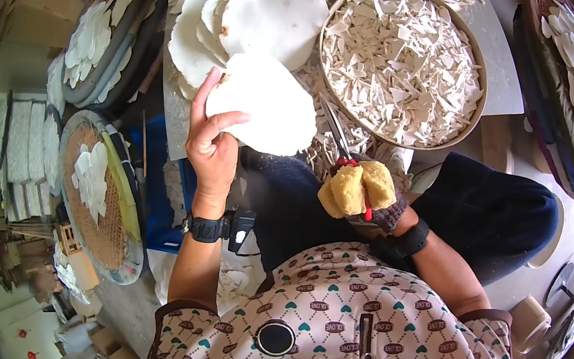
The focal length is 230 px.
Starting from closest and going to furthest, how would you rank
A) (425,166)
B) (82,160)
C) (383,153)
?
(383,153) → (425,166) → (82,160)

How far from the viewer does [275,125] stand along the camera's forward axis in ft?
0.876

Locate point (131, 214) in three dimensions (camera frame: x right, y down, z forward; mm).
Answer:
(-608, 141, 727)

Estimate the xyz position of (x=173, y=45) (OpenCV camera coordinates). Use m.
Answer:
(-0.236, -0.275, 0.365)

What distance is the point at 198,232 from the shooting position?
11.07 inches

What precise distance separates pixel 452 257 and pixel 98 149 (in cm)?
114.3

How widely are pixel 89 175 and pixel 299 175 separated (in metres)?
0.926

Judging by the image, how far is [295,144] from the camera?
0.909 feet

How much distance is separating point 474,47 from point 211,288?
2.026 ft

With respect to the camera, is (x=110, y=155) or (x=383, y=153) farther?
(x=110, y=155)

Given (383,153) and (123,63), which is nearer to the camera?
(383,153)

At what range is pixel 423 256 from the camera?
0.267 m

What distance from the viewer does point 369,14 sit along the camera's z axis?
0.291m

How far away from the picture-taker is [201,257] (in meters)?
0.289

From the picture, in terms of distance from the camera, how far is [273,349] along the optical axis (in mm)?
158

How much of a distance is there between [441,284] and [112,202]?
1088 mm

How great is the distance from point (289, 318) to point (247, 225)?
15.6 cm

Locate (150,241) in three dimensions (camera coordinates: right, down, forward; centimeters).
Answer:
(-64.3, 29.6, 90.6)

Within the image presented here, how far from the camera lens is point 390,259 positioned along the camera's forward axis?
0.996 feet

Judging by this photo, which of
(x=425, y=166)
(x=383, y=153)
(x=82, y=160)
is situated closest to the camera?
(x=383, y=153)

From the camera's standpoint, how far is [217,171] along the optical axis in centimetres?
25.9

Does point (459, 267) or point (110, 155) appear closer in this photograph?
point (459, 267)

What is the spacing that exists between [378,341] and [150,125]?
1.123 metres
